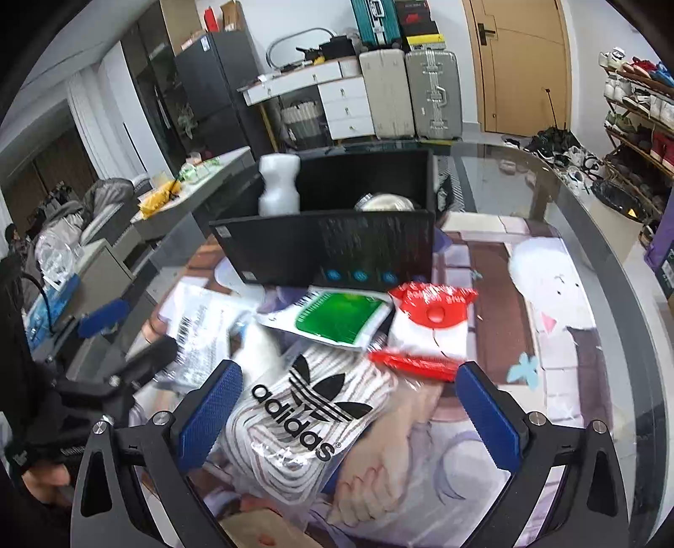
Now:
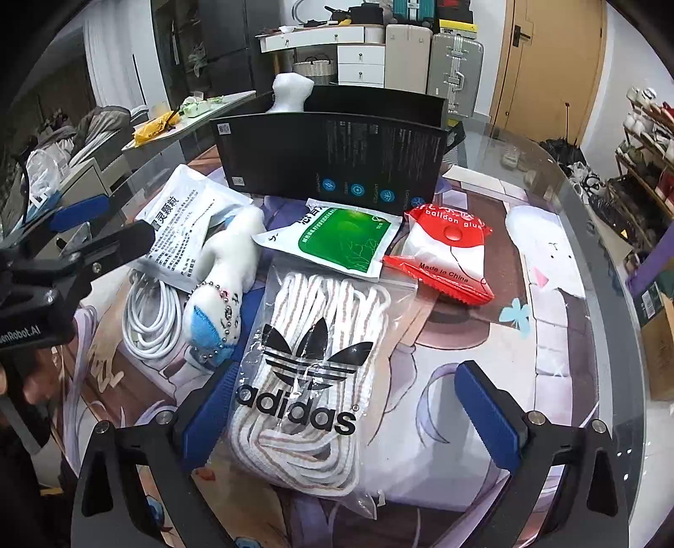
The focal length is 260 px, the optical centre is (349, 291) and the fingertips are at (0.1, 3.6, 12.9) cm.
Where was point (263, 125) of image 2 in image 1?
[260, 229]
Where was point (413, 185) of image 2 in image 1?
[412, 266]
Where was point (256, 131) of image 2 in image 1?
[255, 233]
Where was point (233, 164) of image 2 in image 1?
[240, 262]
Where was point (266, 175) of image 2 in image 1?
[273, 269]
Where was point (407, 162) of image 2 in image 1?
[403, 247]
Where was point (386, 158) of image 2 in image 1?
[381, 247]
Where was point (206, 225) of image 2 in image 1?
[227, 338]
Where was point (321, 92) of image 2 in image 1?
[309, 168]
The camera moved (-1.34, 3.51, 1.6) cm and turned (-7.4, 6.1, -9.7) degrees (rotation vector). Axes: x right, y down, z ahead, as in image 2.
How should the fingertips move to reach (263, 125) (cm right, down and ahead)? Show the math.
In image 1: (260, 229)
Lens distortion: too large to triangulate
Depth ~ 14.5 cm
Right of the camera ~ -5.9 cm
Down from the camera ~ -11.5 cm
Offset = (right, down, depth) - fingertips = (-5.9, -11.5, 14.5) - (0.1, 3.6, 12.9) = (-6.0, -15.1, 1.6) cm
Between the fingers? no
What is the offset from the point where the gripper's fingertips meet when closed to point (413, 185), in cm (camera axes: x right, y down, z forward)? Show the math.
In image 1: (412, 266)
Lens distortion: too large to triangulate
Depth ~ 15.3 cm
Right of the camera ~ 4.1 cm
Down from the camera ~ -6.8 cm
Offset = (right, down, depth) - fingertips = (4.1, -6.8, 15.3) - (0.1, 3.6, 12.9) = (4.0, -10.4, 2.4) cm
Between the fingers? no
